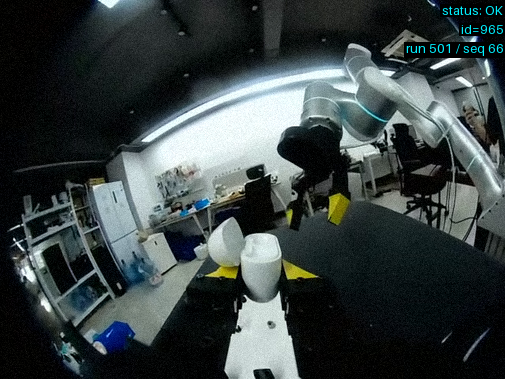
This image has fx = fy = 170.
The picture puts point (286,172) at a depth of 10ft.
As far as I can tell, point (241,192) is 9ft from the camera.
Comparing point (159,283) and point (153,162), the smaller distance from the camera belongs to point (159,283).
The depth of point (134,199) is 9ft.
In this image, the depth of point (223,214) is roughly 9ft.
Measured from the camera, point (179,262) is 8ft away.
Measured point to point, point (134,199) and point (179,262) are 5ft apart.
